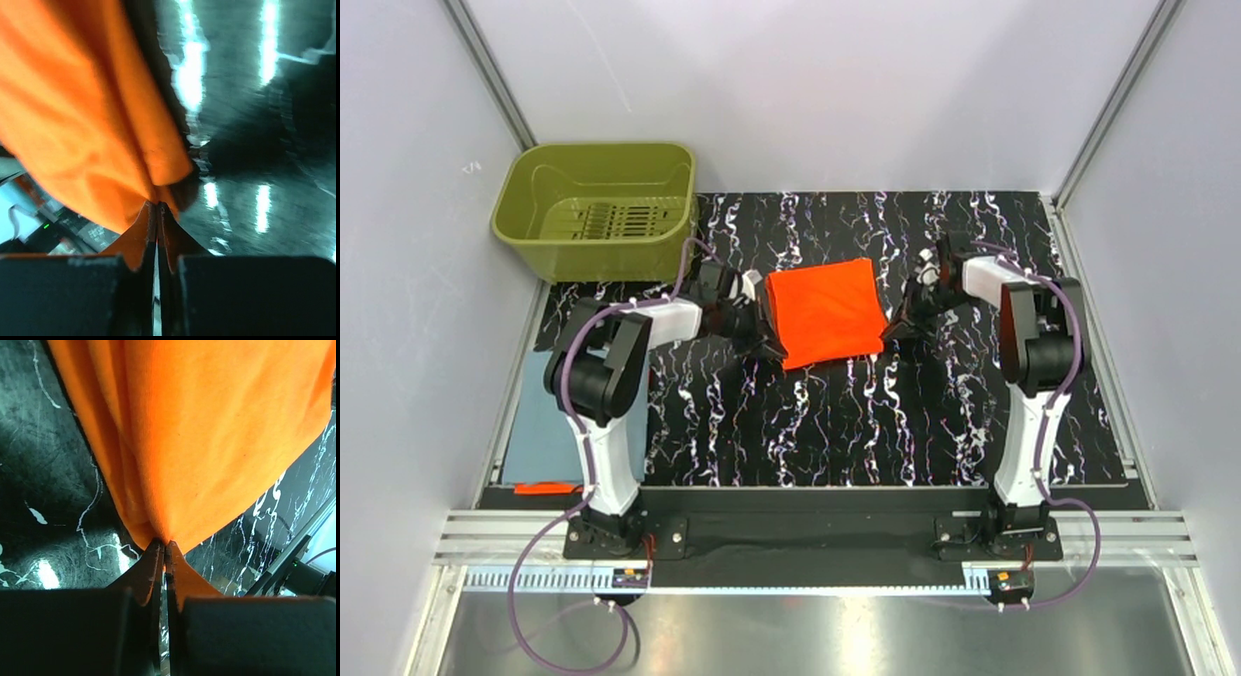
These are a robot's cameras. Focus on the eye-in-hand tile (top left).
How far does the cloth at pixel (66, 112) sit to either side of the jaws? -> Left: 4.1 centimeters
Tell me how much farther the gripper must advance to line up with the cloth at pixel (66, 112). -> Approx. 2.1 centimeters
